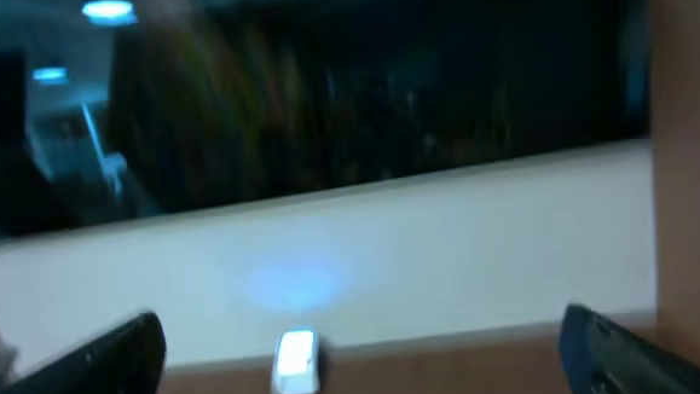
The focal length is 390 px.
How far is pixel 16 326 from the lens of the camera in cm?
101.0

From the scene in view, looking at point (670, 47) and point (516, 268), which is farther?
point (516, 268)

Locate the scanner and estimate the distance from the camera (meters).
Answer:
[295, 361], 0.819 meters

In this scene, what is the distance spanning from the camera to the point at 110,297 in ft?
3.148

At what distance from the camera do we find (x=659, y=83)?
696 mm

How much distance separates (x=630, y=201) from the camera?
0.783 metres

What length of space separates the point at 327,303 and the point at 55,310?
69.6 cm

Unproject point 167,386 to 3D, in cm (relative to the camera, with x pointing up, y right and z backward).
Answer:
(-45.1, -43.5, -93.0)

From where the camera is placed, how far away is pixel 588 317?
8.4 cm

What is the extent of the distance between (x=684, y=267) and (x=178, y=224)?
41.09 inches

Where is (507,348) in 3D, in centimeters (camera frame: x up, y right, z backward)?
(-32.9, 34.1, -83.7)

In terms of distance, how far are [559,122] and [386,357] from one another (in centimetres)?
61.9

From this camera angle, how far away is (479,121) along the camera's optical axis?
78.1cm

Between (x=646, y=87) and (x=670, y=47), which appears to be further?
(x=646, y=87)

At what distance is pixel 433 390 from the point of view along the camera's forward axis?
2.502 feet

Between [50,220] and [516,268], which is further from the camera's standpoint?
[50,220]

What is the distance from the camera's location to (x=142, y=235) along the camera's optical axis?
0.912m

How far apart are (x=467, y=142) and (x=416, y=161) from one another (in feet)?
0.358
